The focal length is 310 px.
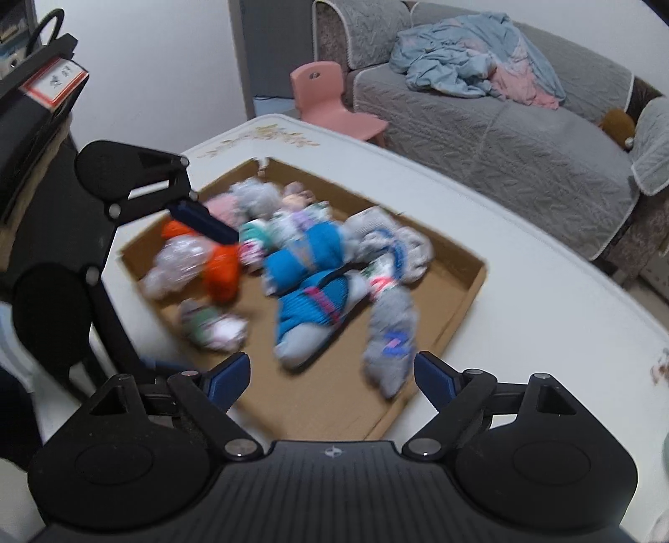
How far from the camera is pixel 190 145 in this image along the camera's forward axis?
1277 mm

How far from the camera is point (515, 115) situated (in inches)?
32.43

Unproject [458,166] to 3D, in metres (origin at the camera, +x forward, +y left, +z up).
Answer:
(1.031, -0.458, 0.440)

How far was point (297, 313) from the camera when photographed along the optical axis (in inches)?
9.45

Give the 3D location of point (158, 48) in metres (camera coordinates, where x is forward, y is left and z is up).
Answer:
(0.832, 0.733, 0.974)

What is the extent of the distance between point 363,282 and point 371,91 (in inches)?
43.77

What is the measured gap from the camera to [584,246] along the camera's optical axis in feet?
2.672

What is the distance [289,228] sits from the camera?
1.020 feet

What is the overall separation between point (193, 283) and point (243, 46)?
143.1cm

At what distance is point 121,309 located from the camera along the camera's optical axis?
0.986 feet

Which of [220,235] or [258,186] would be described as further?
[258,186]

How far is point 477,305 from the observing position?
291 mm

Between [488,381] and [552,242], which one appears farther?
[552,242]

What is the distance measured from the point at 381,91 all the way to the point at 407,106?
0.127 metres

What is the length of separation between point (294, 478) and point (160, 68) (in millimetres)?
1473

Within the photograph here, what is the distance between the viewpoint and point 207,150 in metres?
0.521

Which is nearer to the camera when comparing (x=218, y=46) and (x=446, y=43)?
(x=446, y=43)

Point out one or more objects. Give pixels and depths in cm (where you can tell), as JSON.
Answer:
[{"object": "red-and-white label", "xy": [56, 82]}, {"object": "grey quilted sofa", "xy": [501, 138], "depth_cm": 84.1}, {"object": "small pink chair", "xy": [330, 100], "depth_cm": 110.3}]
